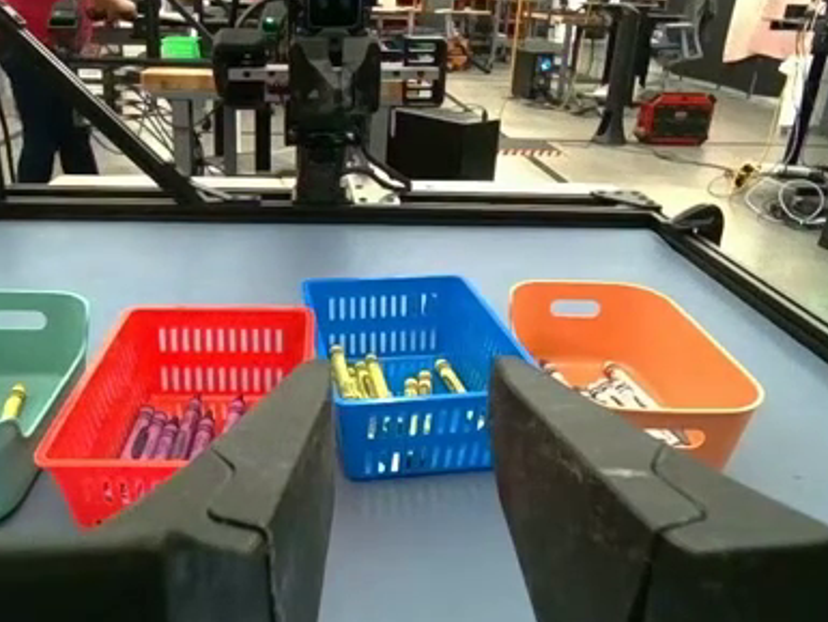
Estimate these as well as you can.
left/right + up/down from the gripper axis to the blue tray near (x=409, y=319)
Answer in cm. You'd move 3.4 cm right and 13.3 cm down.
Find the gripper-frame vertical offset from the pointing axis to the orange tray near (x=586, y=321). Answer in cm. Move 13.1 cm down.
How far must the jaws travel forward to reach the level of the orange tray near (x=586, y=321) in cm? 33.8 cm or so.
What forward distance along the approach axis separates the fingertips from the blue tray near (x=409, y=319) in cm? 34.4 cm.
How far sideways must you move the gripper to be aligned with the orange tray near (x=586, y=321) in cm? It comes to 15.2 cm right.
